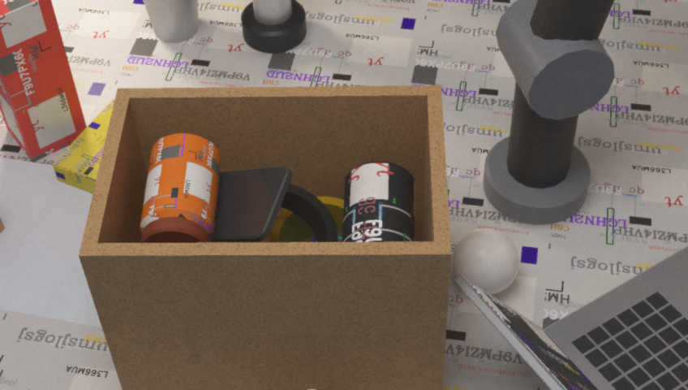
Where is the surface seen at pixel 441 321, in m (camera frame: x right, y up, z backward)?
(0.084, -0.108, -0.950)

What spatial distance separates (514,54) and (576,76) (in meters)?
0.064

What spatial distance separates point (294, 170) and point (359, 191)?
0.105 meters

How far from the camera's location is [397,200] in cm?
99.6

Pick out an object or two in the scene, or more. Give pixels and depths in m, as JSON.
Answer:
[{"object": "ball", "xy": [487, 259], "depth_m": 1.083}]

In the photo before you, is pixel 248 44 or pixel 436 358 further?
pixel 248 44

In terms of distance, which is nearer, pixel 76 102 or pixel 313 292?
pixel 313 292

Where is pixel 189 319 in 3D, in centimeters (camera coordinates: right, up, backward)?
(-13.3, -10.7, -95.6)

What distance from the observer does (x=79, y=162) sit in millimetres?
1236

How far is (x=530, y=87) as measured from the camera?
41.05 inches

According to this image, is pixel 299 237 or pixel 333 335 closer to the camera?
pixel 333 335

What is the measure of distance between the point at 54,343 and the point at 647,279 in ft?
1.967

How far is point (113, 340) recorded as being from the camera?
0.981 metres

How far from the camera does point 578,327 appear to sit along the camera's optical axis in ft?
3.557

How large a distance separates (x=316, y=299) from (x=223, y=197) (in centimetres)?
14.3

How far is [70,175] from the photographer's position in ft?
4.052

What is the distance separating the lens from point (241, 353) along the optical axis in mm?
993

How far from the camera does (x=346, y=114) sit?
1.030 meters
